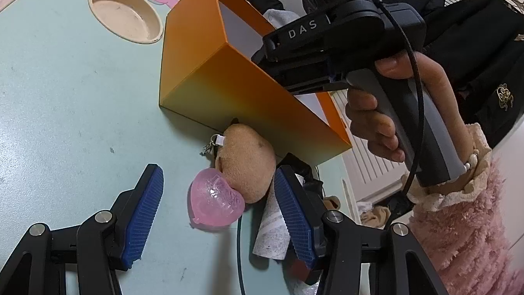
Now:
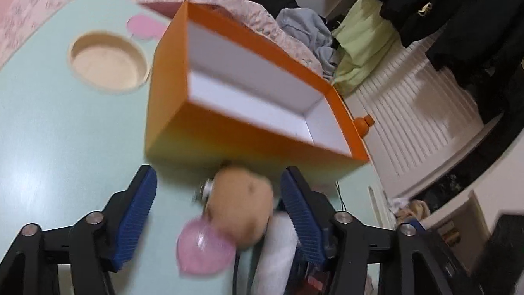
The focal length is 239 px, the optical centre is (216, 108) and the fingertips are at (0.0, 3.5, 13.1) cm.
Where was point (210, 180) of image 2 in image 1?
[220, 136]
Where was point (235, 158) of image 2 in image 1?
[244, 118]
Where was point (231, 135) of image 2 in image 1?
[252, 91]
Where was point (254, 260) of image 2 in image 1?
[257, 219]
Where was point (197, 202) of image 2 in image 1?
[206, 157]
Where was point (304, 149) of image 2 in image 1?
[309, 119]
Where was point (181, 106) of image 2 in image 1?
[219, 49]
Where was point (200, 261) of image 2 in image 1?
[209, 213]
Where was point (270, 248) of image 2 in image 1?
[272, 209]
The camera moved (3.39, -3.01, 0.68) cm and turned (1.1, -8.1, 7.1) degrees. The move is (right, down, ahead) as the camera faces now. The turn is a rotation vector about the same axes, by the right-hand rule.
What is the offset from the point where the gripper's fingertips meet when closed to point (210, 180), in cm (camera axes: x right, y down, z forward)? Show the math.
Match in image 1: (220, 136)
Lens distortion: small
With the camera's turn undone = (220, 136) rotated by (-1.1, 8.1, -7.1) degrees = (258, 138)
Disparity in x = 258 - 210 = 48 px
Pixels from centre = 258 - 216 = 42 px
Depth = (focal length × move right - pixels from centre × move ahead) / disparity = (239 × 3.39 - 42 × 0.68) / 48 = (810.21 - 28.56) / 48 = 781.65 / 48 = 16.3 cm
Right of the camera ≈ -0.4 cm
Down from the camera ≈ 5.1 cm
Offset = (right, down, depth) - fingertips = (-0.4, 5.1, 16.3) - (0.0, 3.5, 13.1) = (-0.4, 1.6, 3.2) cm
Is that point where the fingertips would close? no
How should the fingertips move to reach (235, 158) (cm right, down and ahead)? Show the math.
Match in image 1: (244, 118)
Lens distortion: small
With the camera's turn undone = (244, 118) rotated by (-1.1, 8.1, -7.1) degrees = (280, 117)
Disparity in x = 280 - 235 = 45 px
Pixels from centre = 280 - 216 = 64 px
Depth = (focal length × move right - pixels from centre × move ahead) / disparity = (239 × 3.39 - 64 × 0.68) / 45 = (810.21 - 43.52) / 45 = 766.69 / 45 = 17.0 cm
Right of the camera = (x - centre x) × depth / focal length = (235 - 216) × 17.0 / 239 = 1.4 cm
Down from the camera = (y - centre y) × depth / focal length = (158 - 108) × 17.0 / 239 = 3.6 cm
Offset = (right, down, depth) - fingertips = (1.4, 3.6, 17.0) - (0.0, 3.5, 13.1) = (1.4, 0.1, 3.9) cm
Is that point where the fingertips would close? no
